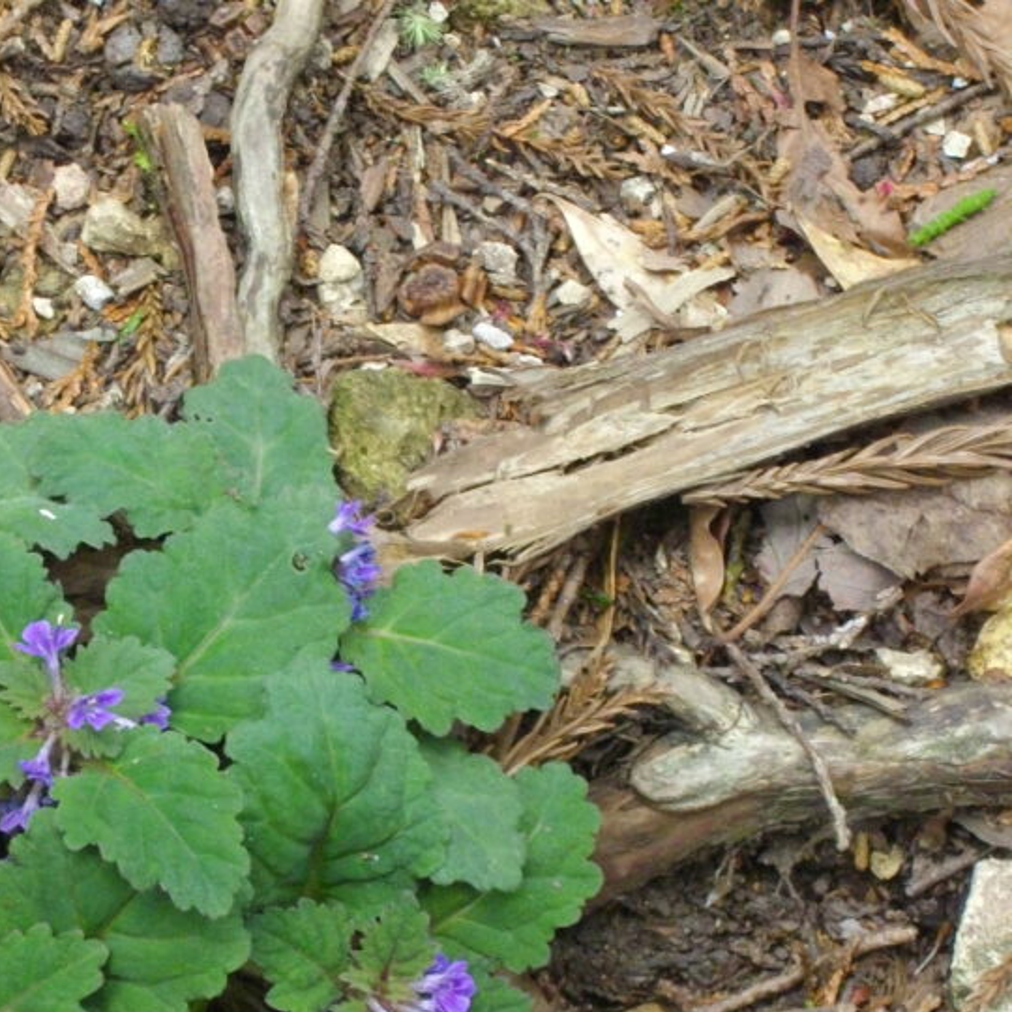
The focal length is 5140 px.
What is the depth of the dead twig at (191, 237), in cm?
94.0
